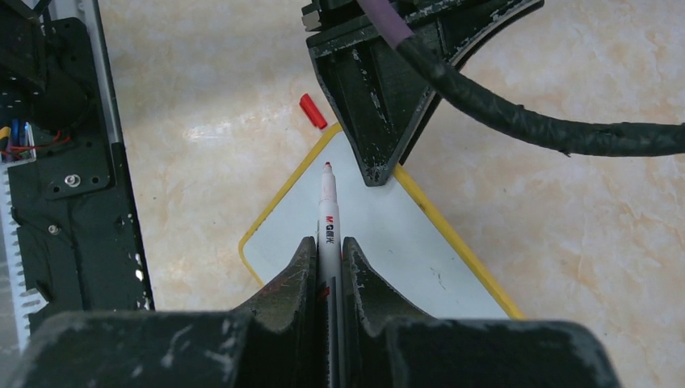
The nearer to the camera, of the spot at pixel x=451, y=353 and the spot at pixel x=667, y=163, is the spot at pixel x=451, y=353.
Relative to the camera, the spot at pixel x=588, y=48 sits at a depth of 418 millimeters.
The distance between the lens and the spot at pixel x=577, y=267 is 383 millimeters.
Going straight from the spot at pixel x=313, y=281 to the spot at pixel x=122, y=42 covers 436 millimeters.
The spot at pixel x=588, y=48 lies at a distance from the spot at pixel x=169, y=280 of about 552 millimeters.
